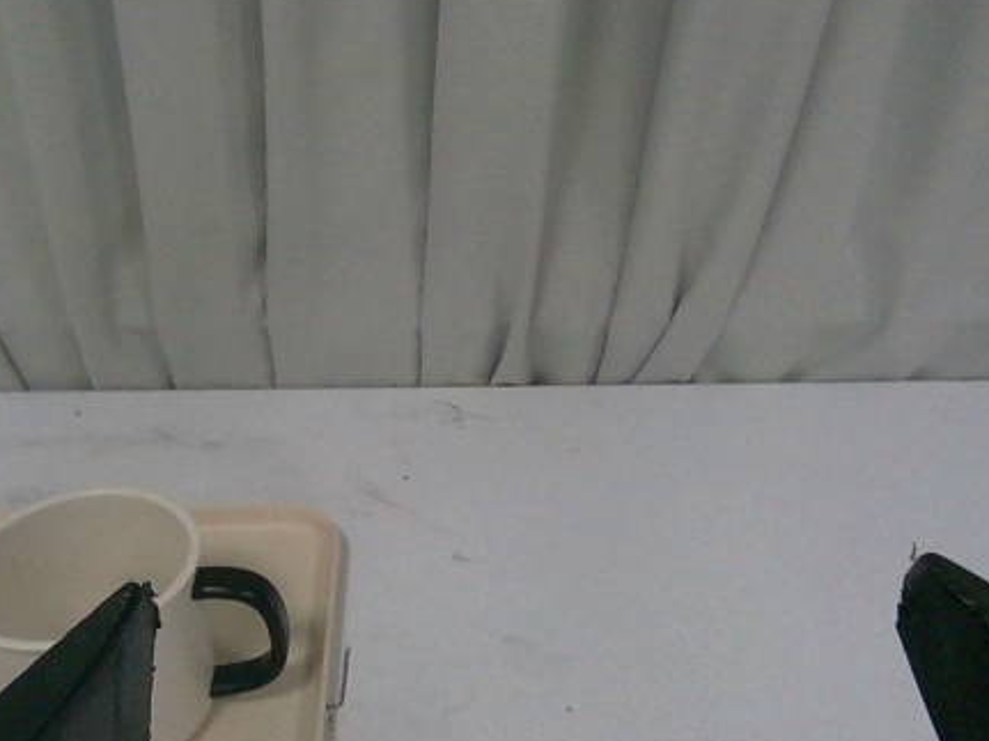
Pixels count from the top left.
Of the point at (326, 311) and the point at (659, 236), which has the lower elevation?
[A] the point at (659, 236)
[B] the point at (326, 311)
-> [B]
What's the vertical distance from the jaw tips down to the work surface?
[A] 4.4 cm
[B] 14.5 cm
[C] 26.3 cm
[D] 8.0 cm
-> [C]
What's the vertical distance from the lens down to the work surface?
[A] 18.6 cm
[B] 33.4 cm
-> [B]
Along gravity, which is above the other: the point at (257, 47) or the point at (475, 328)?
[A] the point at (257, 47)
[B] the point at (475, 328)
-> [A]
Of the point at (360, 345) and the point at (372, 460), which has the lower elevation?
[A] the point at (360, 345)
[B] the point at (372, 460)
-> [B]
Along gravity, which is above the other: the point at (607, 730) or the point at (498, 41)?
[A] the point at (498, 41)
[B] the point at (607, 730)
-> [A]
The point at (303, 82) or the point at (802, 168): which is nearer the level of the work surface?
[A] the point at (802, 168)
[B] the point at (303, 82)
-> [A]
